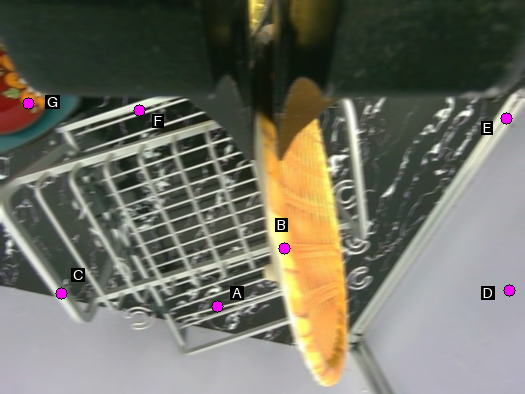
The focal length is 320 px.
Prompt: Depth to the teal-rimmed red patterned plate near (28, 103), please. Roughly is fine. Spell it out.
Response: thirty-nine centimetres

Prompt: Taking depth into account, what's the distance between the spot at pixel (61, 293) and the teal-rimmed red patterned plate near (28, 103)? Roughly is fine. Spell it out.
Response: twenty-five centimetres

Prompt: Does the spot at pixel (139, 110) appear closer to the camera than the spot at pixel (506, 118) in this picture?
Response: yep

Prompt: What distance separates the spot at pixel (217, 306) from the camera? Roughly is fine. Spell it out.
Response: sixty-three centimetres

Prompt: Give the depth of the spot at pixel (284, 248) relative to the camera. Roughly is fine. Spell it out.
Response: eleven centimetres

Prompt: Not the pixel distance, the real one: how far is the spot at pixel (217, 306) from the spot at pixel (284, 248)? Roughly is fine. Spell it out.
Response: fifty-seven centimetres

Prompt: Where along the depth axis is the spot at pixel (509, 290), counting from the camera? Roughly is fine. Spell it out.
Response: fifty-four centimetres

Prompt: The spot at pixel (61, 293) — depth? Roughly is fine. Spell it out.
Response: twenty-nine centimetres

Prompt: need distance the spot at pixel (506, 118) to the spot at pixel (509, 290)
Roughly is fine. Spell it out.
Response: thirty centimetres

